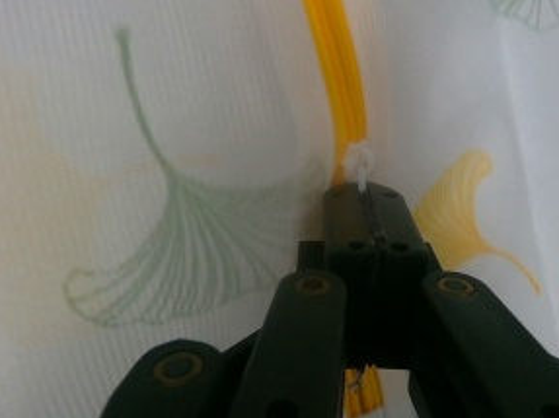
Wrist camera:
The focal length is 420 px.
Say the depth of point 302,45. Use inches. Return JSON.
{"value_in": 4.0}

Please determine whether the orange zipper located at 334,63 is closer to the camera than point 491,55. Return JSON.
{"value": true}

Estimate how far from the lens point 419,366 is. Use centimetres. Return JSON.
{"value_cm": 7.3}

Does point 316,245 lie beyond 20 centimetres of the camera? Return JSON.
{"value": false}

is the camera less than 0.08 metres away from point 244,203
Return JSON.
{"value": false}

